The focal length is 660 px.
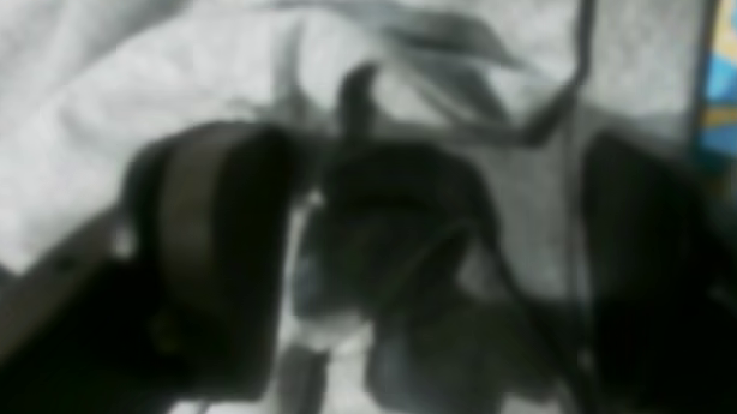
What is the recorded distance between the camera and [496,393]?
107 millimetres

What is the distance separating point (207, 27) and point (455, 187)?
5.3 cm

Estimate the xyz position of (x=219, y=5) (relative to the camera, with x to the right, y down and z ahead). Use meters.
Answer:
(-0.027, -0.036, 0.122)

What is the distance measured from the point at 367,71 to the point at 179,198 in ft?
0.123

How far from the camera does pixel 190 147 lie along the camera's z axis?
9.1 cm

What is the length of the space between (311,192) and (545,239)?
40mm

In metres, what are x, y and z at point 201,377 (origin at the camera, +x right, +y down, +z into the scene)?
(-0.023, 0.024, 0.094)

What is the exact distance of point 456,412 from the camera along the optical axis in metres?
0.110

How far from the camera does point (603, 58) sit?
0.315 ft

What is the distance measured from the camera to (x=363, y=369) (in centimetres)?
11.6

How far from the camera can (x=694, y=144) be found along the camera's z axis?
0.094 m

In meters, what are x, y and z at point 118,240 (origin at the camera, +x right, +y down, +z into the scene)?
(-0.031, 0.004, 0.085)

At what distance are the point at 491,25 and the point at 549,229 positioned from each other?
33mm

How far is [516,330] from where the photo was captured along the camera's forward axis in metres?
0.105

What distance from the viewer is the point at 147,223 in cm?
8.6

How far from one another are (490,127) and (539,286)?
2.6 cm

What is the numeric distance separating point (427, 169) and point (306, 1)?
35 millimetres

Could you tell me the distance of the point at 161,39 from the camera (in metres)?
0.122

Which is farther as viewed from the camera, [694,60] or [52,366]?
[694,60]

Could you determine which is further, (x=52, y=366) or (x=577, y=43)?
(x=577, y=43)
